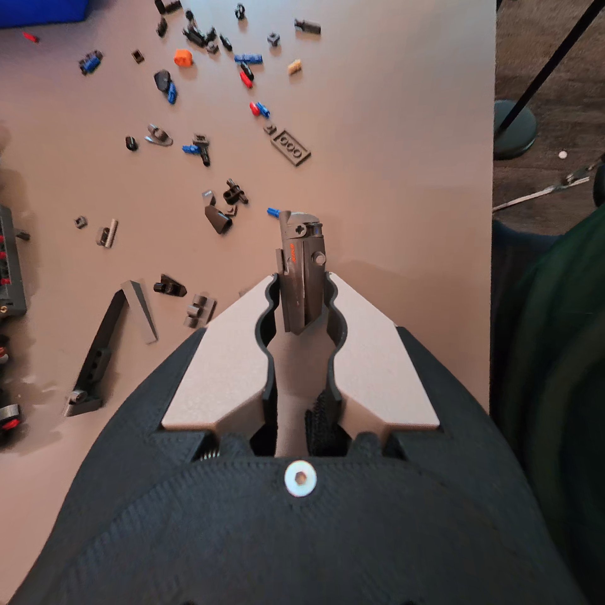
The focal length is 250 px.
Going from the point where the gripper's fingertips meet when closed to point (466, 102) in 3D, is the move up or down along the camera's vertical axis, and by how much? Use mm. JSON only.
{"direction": "up", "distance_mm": 138}

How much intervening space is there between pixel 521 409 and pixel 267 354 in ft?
0.579

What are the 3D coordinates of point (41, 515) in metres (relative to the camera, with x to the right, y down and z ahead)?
(-0.174, 0.142, 0.170)

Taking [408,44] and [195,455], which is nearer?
[195,455]

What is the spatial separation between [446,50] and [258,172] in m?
0.181

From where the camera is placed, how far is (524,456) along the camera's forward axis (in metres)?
0.154

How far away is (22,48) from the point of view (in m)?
0.258

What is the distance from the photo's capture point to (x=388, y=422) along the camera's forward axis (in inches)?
2.47

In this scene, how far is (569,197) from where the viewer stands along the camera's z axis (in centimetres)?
89.1

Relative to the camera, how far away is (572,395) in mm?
137

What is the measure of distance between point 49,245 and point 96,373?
12.1 cm

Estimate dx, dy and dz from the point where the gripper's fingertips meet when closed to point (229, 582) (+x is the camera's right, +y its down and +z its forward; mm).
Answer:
(-11, 57, -114)

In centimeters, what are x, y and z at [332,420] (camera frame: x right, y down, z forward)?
(0.9, 3.5, 7.6)

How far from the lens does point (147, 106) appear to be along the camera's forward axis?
22.7 centimetres

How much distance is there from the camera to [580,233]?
0.172 m

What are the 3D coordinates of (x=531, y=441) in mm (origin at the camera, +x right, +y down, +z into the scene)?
(136, 83, 152)

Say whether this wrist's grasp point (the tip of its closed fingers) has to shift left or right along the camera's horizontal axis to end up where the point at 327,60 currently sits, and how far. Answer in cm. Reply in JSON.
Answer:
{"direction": "right", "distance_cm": 2.1}

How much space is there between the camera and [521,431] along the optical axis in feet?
0.517

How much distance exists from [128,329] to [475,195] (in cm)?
27.1

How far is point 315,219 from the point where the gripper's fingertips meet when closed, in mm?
33

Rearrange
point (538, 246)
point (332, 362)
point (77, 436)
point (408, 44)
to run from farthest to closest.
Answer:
point (538, 246), point (408, 44), point (77, 436), point (332, 362)

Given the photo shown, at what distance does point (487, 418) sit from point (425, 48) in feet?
0.925

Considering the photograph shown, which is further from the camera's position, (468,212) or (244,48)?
(244,48)

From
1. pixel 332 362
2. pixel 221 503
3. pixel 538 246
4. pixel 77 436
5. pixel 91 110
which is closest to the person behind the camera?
pixel 221 503

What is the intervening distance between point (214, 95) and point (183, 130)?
0.042m

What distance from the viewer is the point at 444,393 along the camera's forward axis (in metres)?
0.070
